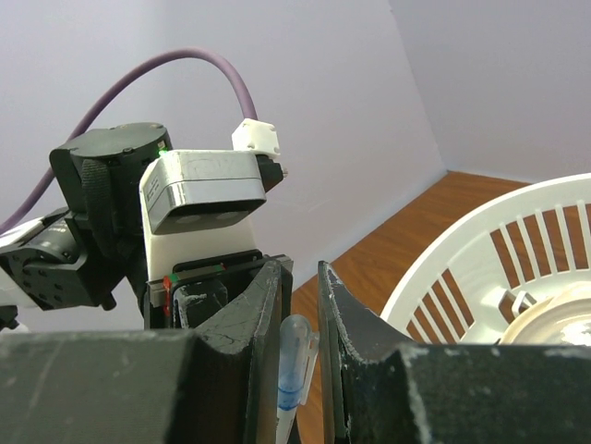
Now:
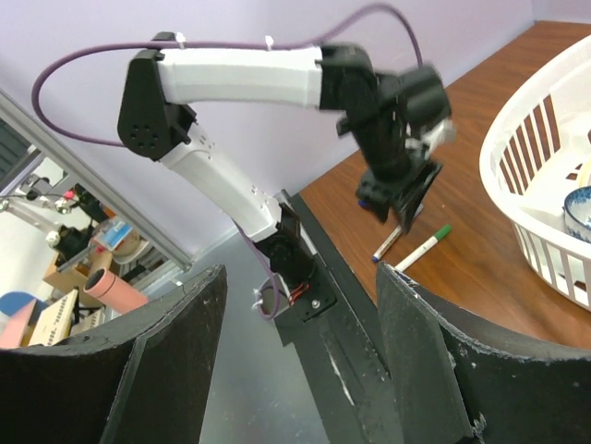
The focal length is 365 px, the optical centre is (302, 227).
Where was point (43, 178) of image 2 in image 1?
out of view
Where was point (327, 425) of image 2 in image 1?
out of view
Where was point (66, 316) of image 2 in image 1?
out of view
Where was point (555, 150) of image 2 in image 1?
[469, 324]
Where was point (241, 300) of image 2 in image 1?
out of view
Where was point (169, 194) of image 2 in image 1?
hidden
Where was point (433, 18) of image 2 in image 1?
[347, 171]
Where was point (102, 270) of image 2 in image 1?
out of view
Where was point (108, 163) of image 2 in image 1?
out of view
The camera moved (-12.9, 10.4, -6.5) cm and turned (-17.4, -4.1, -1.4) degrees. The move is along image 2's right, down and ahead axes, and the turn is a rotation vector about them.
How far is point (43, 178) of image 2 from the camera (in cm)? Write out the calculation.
In image 1: out of view, so can't triangulate
Estimated depth: about 98.2 cm
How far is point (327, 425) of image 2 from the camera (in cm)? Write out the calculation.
In image 1: out of view, so can't triangulate
Estimated depth: about 47.9 cm
